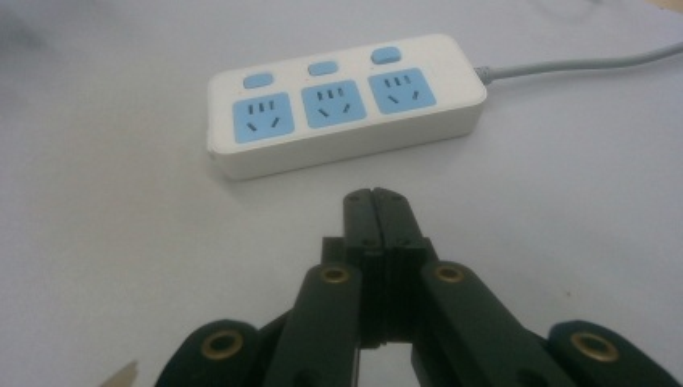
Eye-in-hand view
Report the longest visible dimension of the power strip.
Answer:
approx. 165 millimetres
